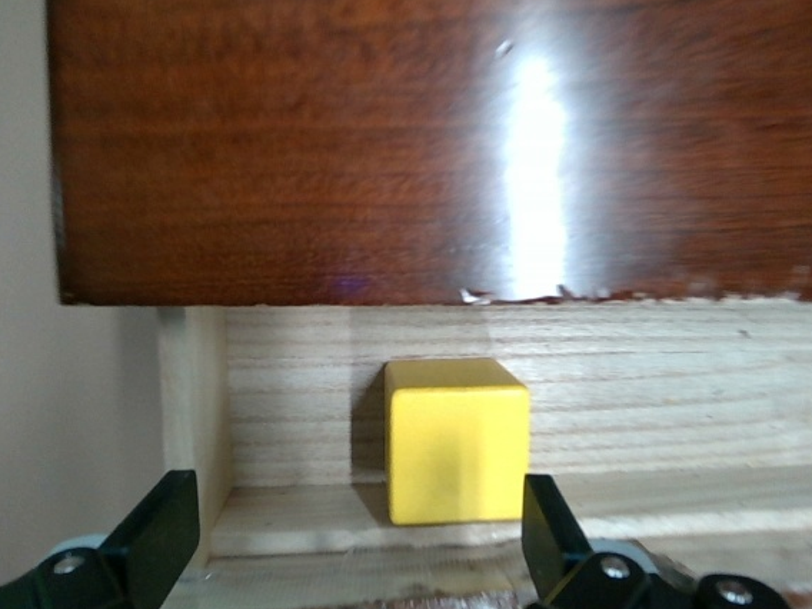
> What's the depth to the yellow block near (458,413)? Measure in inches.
Approximately 8 inches
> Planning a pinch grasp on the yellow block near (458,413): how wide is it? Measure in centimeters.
Approximately 5 centimeters
